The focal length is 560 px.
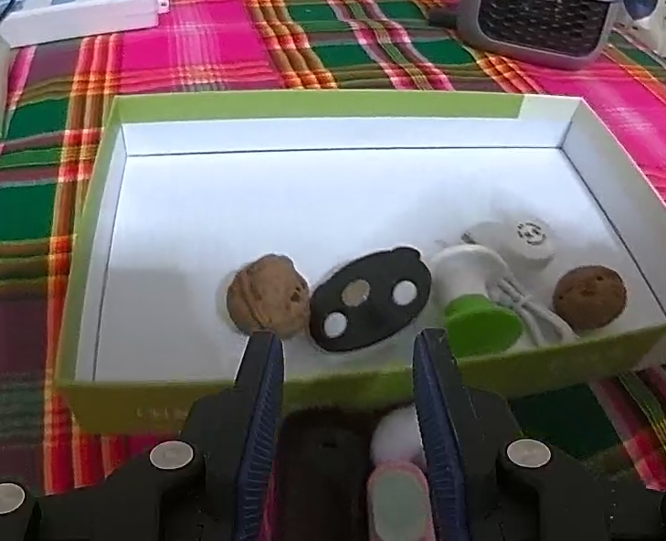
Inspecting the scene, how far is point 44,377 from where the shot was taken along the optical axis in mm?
181

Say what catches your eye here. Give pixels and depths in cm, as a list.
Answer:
- white-and-green plastic gadget [475, 305]: 18.3 cm
- black block [324, 515]: 14.4 cm
- white power strip [73, 4]: 33.4 cm
- round white disc [525, 237]: 22.2 cm

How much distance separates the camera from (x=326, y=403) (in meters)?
0.166

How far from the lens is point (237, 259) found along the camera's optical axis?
22.6 cm

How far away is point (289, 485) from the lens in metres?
0.148

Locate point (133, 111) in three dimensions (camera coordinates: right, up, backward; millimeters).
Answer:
(-93, 71, -241)

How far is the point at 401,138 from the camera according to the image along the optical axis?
27.7 cm

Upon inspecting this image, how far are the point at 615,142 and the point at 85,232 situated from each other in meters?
0.243

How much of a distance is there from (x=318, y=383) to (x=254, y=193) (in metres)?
0.119

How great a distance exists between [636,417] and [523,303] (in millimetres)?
65

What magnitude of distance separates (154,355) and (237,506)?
0.412 feet

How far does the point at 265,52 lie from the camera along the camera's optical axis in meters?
0.350

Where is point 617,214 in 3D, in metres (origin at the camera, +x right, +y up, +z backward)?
(0.142, 0.025, -0.255)

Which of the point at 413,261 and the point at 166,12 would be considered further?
the point at 166,12

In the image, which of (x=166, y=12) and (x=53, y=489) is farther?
(x=166, y=12)

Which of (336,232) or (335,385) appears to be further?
(336,232)

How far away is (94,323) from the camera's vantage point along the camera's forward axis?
18.9 cm

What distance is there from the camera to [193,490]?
0.078m
